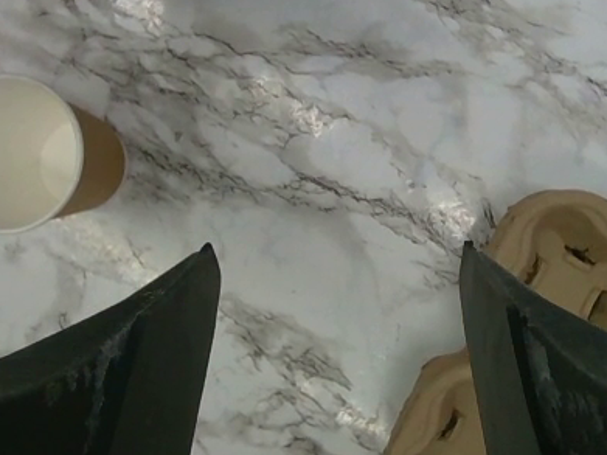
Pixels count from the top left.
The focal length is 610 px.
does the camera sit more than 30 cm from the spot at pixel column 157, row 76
yes
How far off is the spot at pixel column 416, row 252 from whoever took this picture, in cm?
41 cm
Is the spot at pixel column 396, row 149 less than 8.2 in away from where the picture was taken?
no
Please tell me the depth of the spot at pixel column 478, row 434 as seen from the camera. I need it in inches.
15 in
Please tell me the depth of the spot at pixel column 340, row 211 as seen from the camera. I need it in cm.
41 cm
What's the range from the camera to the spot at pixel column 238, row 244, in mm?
426 mm
